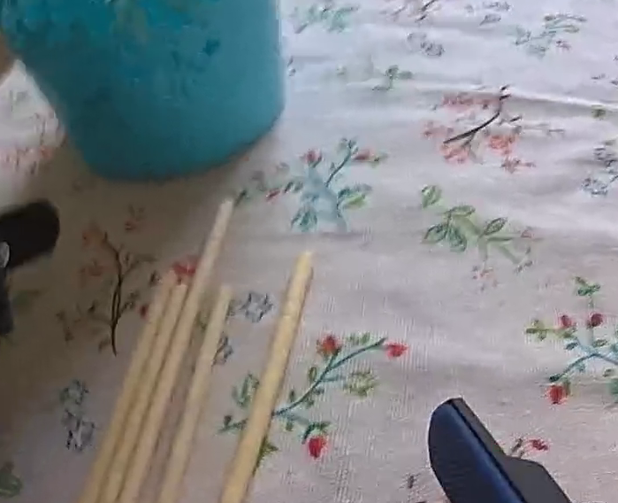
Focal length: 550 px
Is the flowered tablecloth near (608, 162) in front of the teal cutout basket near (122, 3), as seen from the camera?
No
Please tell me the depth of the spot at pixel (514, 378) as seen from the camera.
14 centimetres
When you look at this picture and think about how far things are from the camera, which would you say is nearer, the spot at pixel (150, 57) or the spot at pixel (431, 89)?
The spot at pixel (150, 57)
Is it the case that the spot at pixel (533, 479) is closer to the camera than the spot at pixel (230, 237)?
Yes
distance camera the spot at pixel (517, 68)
23 centimetres
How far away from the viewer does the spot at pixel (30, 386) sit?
15 centimetres
